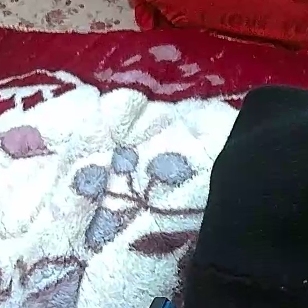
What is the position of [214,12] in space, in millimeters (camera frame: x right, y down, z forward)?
(58, -160, 365)

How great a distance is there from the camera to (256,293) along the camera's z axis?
4.40 inches

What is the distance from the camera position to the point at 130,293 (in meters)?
0.166

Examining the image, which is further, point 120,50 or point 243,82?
point 120,50

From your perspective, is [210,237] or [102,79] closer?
[210,237]

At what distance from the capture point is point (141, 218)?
19.2 centimetres

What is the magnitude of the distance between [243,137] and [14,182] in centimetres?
15.8

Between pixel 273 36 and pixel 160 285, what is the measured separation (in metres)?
0.309

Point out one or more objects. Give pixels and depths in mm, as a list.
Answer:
- fluffy cream blanket (14, 218): 205 mm

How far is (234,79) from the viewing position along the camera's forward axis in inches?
10.86

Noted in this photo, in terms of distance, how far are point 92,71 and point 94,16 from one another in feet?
0.729

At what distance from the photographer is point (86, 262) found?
0.178 m

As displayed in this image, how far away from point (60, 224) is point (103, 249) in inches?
1.26

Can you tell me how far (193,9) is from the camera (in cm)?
37.4

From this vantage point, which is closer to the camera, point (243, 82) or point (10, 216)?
point (10, 216)

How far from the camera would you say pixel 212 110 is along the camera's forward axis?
24.7 centimetres

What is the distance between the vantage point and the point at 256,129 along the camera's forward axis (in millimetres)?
147

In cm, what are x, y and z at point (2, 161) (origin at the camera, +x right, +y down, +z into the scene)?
(-11.4, 0.0, 24.4)
